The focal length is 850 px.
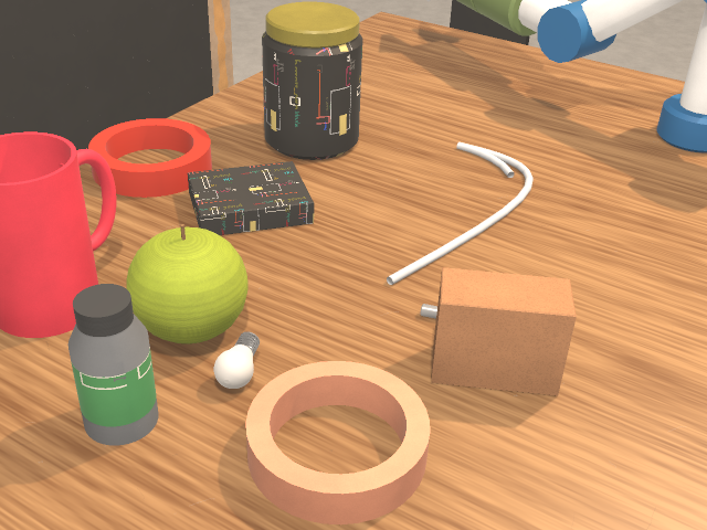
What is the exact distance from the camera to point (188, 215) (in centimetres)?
69.1

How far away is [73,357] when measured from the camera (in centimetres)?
45.4

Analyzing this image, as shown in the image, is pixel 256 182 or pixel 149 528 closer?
pixel 149 528

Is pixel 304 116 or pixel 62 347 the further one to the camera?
pixel 304 116

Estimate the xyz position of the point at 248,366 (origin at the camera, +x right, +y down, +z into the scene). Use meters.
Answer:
(-0.064, 0.061, 0.515)

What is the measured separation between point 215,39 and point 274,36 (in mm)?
1972

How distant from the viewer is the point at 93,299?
1.479 ft

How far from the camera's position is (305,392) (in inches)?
19.79

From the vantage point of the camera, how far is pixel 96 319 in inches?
17.29

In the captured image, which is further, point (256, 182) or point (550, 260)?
point (256, 182)

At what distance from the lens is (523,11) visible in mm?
876

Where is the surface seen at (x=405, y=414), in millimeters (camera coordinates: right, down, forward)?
(29, 84, 477)

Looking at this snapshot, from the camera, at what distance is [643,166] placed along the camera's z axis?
2.598ft

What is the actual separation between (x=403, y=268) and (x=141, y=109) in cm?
76.3

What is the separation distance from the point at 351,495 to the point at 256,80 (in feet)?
1.974

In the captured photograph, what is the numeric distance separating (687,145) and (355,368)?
0.477m

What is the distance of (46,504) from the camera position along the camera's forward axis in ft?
1.467
